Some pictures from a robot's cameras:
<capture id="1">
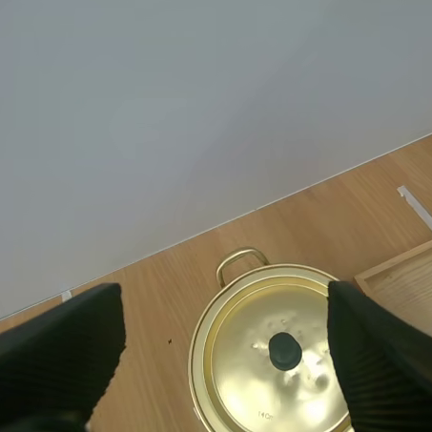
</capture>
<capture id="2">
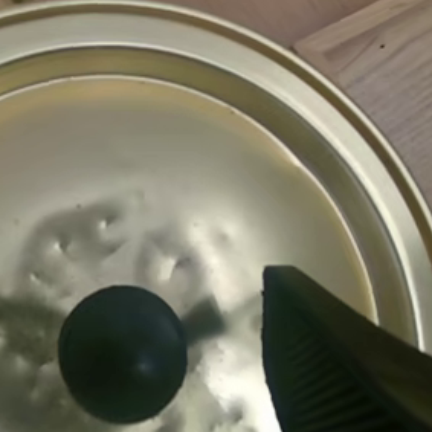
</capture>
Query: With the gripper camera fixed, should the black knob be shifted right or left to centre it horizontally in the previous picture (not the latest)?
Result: left
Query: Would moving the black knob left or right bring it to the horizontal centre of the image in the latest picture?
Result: right
